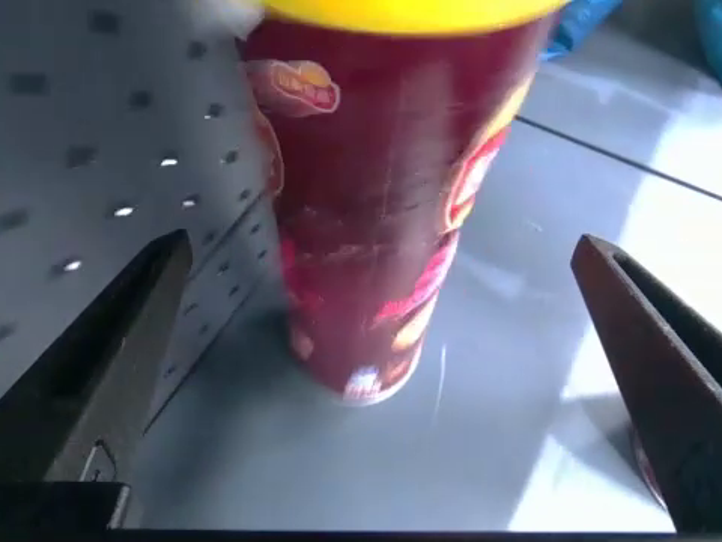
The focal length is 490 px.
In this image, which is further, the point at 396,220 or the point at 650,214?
the point at 650,214

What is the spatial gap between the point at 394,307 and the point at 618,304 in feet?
0.193

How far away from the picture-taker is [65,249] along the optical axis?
14.1 cm

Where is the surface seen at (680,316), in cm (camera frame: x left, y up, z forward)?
(-6.0, -0.9, 9.7)

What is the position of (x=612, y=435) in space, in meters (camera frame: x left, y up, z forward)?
(-0.116, -0.076, 0.235)

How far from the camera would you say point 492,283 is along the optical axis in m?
0.272

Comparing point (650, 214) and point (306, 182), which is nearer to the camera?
point (306, 182)

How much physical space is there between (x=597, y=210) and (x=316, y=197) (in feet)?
0.807

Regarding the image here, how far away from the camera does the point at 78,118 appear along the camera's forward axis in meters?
0.127

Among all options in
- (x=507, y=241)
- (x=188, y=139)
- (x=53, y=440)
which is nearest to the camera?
(x=53, y=440)

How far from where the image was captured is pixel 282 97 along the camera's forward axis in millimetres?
86

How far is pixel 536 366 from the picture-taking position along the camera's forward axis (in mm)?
250

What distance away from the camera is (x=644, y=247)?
0.946ft

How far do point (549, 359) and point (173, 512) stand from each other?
0.188 meters

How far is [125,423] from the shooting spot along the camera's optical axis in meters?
0.087

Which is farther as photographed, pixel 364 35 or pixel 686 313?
pixel 686 313

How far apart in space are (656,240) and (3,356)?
0.312 metres

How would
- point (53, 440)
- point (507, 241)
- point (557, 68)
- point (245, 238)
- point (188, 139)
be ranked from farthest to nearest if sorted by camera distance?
point (557, 68), point (507, 241), point (245, 238), point (188, 139), point (53, 440)

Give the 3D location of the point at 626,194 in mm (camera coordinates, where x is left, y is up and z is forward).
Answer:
(-158, 46, 307)

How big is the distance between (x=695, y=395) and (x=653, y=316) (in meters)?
0.017

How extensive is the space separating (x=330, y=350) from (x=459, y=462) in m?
0.094

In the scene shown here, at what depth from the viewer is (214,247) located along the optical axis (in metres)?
0.211

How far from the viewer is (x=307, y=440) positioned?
22.8cm
